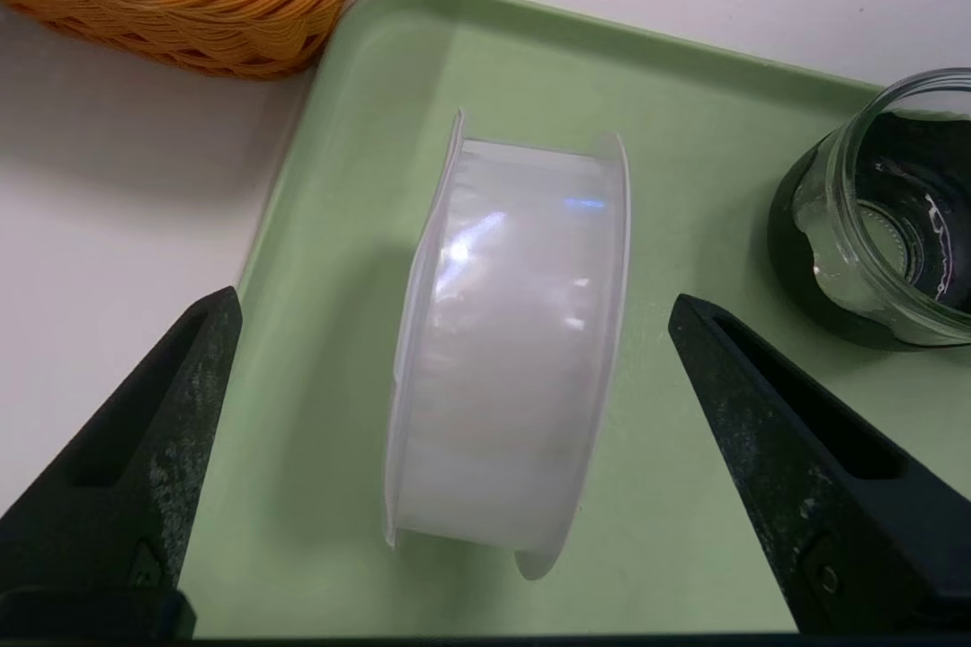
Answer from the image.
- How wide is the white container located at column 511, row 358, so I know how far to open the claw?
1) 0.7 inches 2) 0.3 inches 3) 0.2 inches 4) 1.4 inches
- 4
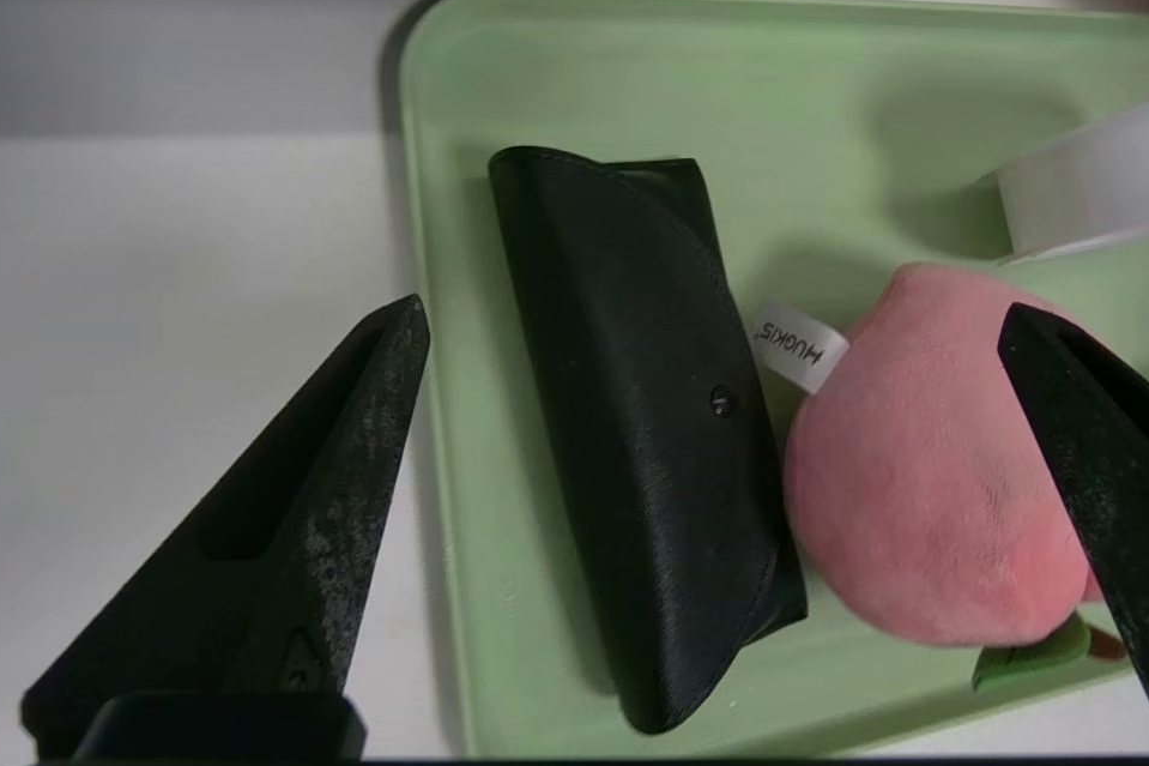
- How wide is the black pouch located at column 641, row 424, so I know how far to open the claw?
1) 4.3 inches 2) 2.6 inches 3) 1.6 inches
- 2
